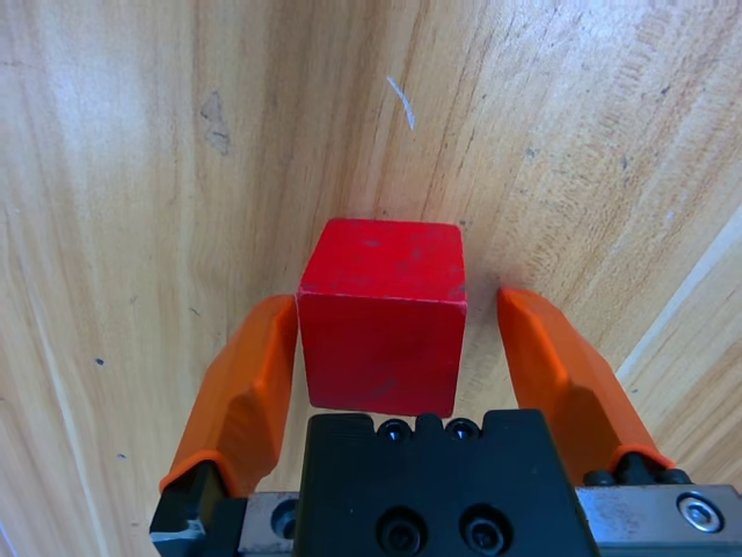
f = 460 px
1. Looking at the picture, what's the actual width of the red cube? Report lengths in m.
0.038
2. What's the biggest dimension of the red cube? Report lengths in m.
0.054
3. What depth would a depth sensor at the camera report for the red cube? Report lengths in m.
0.104
